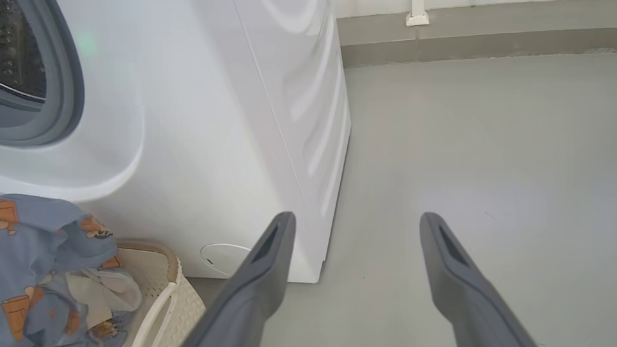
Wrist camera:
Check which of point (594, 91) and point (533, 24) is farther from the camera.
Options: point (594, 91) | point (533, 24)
point (533, 24)
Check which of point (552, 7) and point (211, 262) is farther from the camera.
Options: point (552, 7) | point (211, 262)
point (552, 7)
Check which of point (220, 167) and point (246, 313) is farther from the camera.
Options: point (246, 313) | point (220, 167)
point (220, 167)
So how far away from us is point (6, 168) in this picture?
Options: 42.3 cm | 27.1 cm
42.3 cm
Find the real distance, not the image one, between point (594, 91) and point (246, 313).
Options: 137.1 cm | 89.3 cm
89.3 cm
